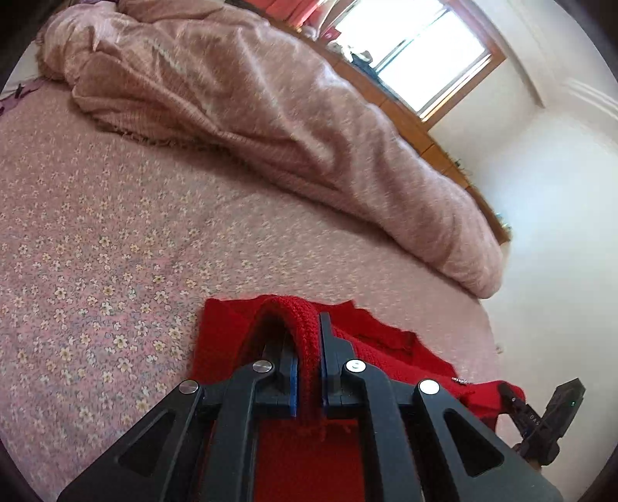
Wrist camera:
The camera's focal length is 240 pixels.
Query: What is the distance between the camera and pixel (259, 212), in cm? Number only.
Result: 30.3
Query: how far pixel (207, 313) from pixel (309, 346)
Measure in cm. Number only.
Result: 12.3
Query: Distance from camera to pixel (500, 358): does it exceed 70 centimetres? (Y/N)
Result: Y
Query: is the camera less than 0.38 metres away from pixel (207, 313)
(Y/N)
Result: Y
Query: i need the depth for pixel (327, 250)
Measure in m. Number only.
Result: 0.346
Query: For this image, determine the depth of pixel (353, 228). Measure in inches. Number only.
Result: 16.7
